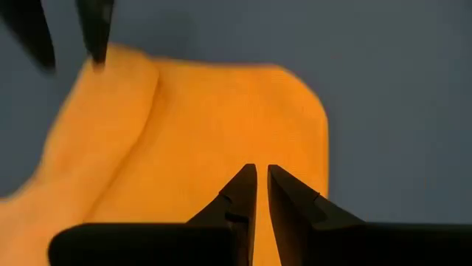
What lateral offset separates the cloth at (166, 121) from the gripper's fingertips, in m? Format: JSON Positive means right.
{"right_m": -0.08}
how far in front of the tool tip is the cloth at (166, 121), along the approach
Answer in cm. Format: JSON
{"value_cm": 13}
